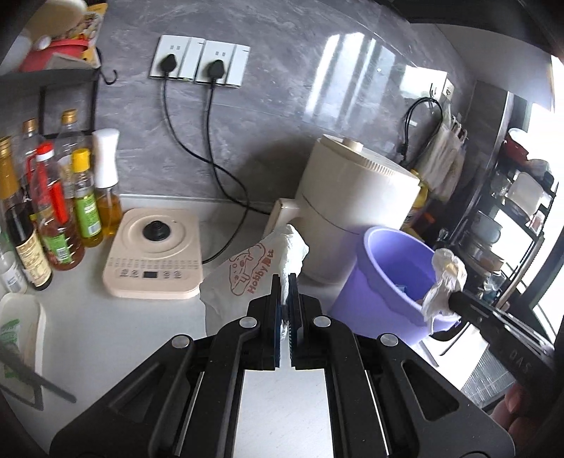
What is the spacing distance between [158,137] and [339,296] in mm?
443

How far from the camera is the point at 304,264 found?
1.358 feet

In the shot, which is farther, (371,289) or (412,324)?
(371,289)

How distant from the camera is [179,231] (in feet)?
1.265

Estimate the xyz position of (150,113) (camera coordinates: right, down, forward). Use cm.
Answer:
(-24.9, -21.3, 31.6)

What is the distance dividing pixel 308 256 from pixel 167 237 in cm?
26.5

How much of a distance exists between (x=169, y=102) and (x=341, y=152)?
32.6 centimetres

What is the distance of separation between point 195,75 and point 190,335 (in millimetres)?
429

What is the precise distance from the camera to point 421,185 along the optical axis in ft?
1.988

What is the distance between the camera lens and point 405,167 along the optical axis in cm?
58.9

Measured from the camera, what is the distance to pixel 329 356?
59 mm

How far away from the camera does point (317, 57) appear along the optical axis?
34.9 centimetres

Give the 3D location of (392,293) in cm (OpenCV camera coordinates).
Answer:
(11.8, 7.1, 20.2)

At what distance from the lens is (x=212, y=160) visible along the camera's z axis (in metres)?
0.412

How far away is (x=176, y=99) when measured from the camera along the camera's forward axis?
12.62 inches

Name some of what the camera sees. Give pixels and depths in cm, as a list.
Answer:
- bucket [388, 254]: 35.0 cm
- white paper wrapper [254, 271]: 13.1 cm
- beige hotplate [155, 257]: 31.4 cm

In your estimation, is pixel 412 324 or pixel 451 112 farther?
pixel 451 112

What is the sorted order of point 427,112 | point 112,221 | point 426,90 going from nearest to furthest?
point 112,221
point 426,90
point 427,112
